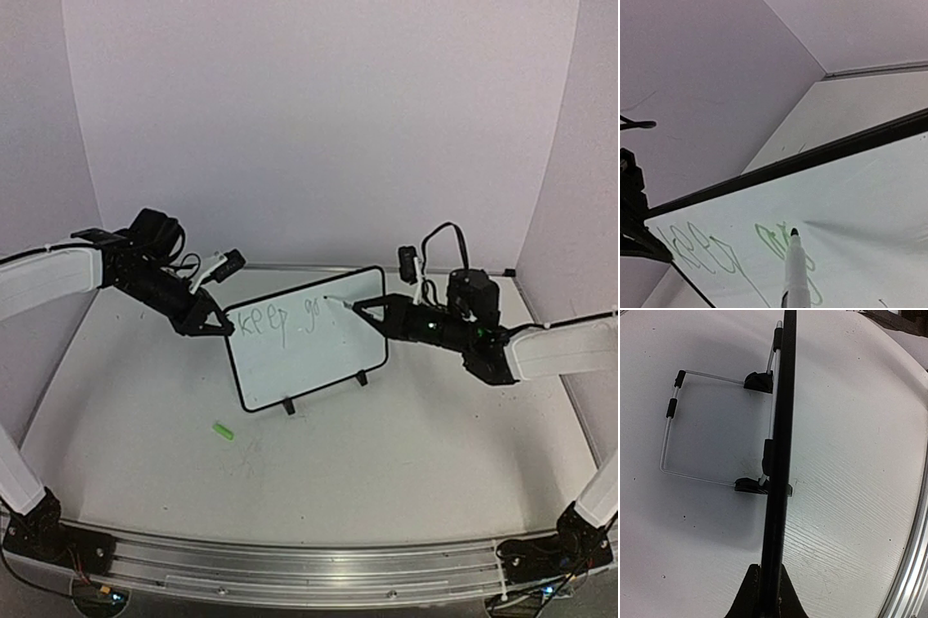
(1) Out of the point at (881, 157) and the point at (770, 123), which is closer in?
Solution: the point at (881, 157)
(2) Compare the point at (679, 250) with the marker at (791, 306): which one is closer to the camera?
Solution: the marker at (791, 306)
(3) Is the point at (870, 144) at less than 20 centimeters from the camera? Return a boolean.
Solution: true
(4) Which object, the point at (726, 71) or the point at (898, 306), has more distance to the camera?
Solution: the point at (726, 71)
